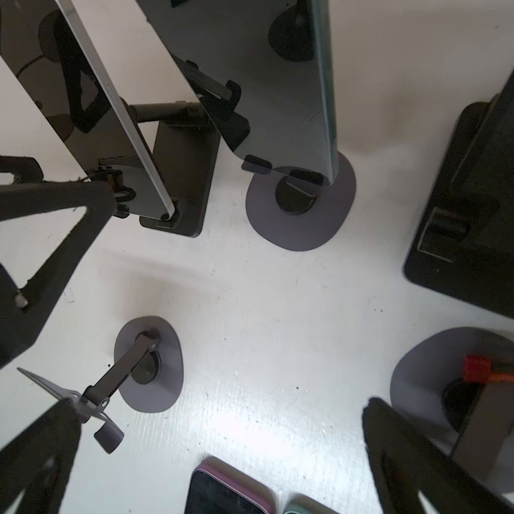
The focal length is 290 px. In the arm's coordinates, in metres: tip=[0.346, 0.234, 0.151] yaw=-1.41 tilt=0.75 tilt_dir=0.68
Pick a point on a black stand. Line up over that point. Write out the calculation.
Black stand: at (511, 178)
Where the gripper would land: (294, 349)
Gap right in the picture ≈ 0.104 m
Gap up in the picture ≈ 0.078 m
Picture right, in the arm's axes = (cos(yaw), sin(yaw)) = (cos(-1.41), sin(-1.41)) = (0.160, -0.987)
Picture up, in the arm's axes = (-sin(yaw), cos(yaw)) = (0.987, 0.160)
Move = gap right * picture right + gap up * picture up = 0.104 * (0.160, -0.987) + 0.078 * (0.987, 0.160) = (0.094, -0.090) m
Goal = tip + move = (0.346, 0.234) + (0.094, -0.090) = (0.440, 0.144) m
Length of the move = sqrt(0.094^2 + (-0.090)^2) = 0.130 m
Lined up already (within 0.02 m)? 0.130 >= 0.02, so no
